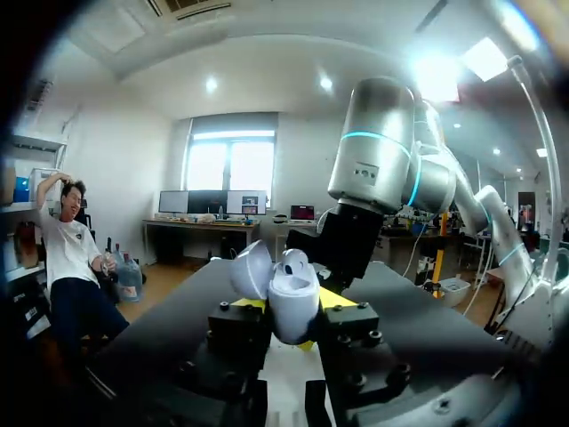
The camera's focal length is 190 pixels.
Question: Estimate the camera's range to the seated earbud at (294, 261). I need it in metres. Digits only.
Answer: 0.10

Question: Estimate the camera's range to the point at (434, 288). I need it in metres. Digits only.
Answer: 0.78

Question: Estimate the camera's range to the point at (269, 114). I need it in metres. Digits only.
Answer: 2.77

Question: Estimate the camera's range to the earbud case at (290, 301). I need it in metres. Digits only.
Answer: 0.08

